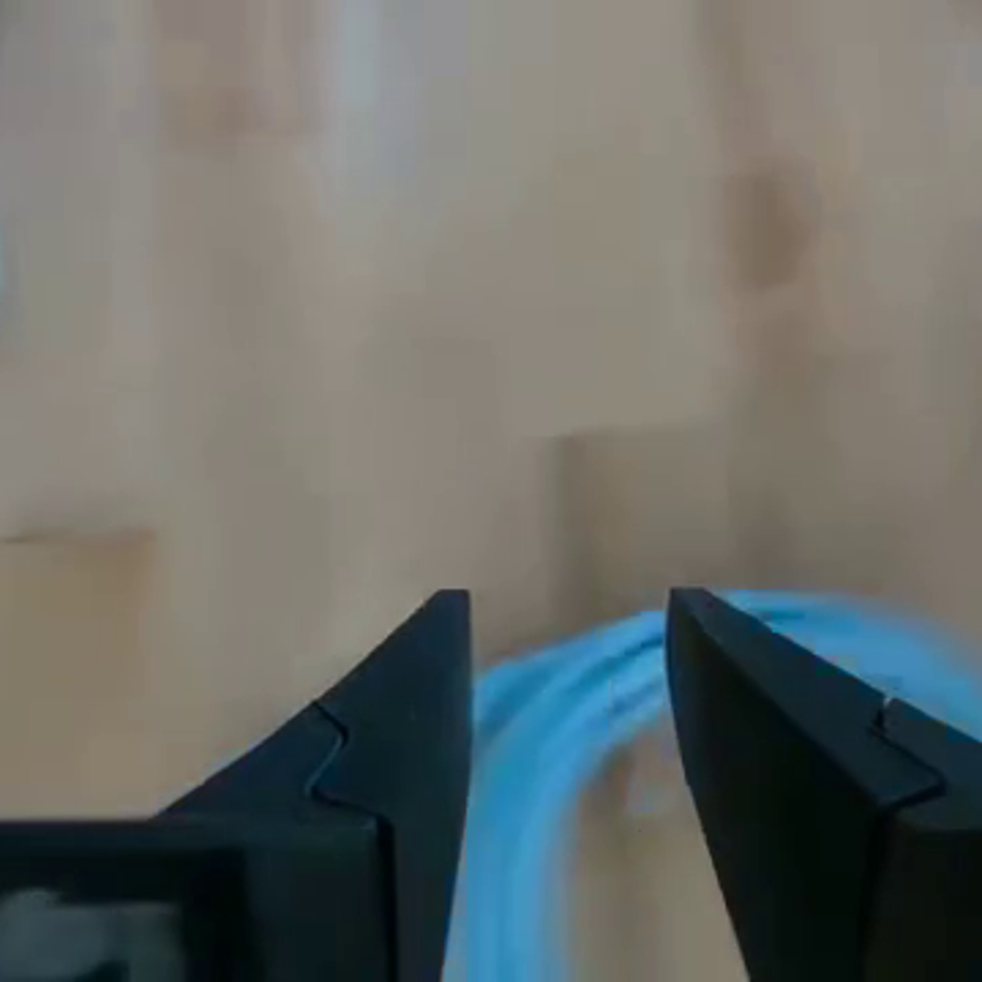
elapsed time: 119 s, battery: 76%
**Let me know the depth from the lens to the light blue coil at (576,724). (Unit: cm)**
Around 17.4 cm

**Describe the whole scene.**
Two black gripper jaws reach in from the bottom of the view. Between and behind them is a looped bundle of light blue cable or tubing, lying on a blurry wooden surface.

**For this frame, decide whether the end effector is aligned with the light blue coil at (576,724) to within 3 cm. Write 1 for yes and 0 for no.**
0

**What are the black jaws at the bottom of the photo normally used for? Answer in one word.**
Gripping

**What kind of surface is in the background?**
A light wooden surface

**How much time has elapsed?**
The elapsed time is 119 seconds.

